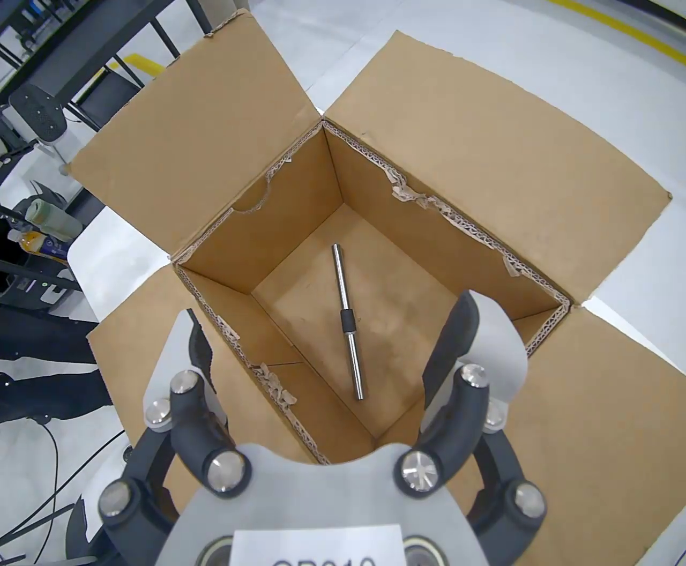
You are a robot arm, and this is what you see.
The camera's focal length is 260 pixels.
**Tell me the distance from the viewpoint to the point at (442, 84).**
252 millimeters.

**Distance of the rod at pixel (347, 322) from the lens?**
367 millimeters.

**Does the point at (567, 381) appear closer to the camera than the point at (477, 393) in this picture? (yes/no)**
No.

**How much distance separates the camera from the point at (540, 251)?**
209 millimeters.

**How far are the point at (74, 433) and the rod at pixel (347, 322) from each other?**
1617 millimeters.

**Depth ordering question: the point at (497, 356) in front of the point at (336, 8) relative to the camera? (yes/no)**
Yes.

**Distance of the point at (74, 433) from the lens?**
1154 millimeters.

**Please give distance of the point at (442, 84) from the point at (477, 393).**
308 millimeters.

